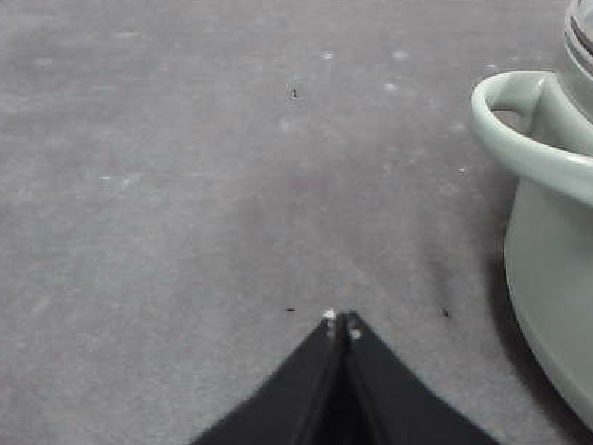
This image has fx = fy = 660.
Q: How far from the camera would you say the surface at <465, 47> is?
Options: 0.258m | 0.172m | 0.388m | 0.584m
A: 0.584m
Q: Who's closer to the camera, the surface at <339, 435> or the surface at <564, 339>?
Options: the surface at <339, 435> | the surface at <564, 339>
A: the surface at <339, 435>
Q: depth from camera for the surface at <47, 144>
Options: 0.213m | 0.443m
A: 0.443m
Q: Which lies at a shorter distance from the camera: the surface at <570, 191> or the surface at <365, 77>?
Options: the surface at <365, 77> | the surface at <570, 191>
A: the surface at <570, 191>
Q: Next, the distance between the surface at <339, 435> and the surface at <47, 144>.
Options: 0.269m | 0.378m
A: 0.378m
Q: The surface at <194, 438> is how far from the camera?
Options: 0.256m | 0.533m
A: 0.256m
